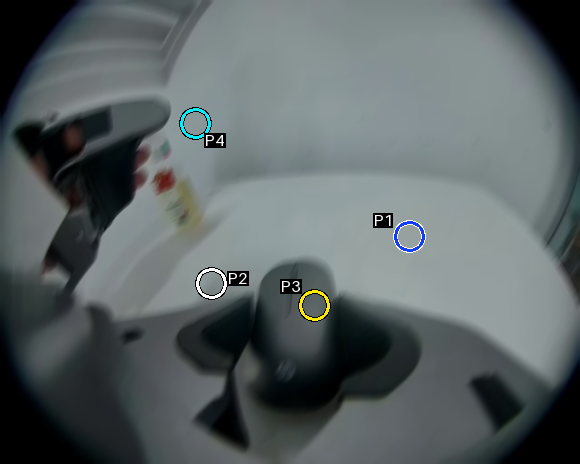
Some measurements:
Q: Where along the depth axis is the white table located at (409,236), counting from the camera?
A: 180 mm
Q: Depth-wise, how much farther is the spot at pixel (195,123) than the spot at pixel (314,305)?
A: 457 mm
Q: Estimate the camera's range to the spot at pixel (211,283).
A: 163 mm
